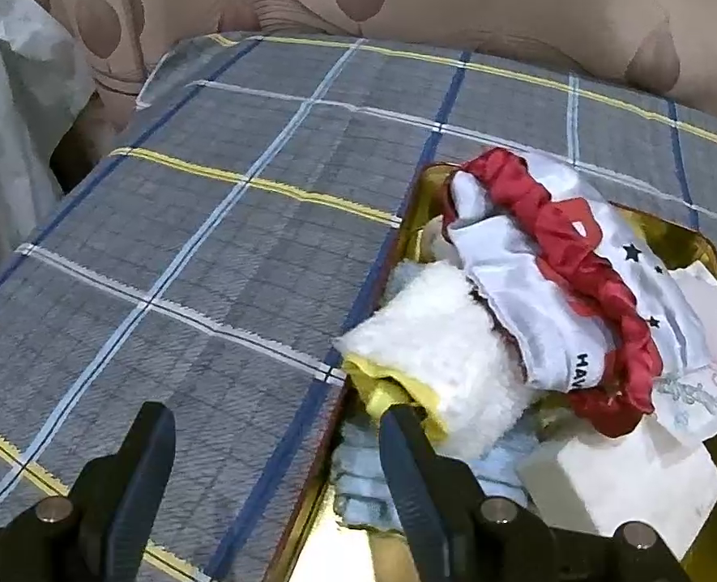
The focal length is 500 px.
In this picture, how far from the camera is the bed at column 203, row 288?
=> The camera is 0.256 meters from the bed at column 203, row 288.
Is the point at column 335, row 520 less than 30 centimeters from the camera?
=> Yes
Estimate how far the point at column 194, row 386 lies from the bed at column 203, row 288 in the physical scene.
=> The distance is about 0.060 meters.
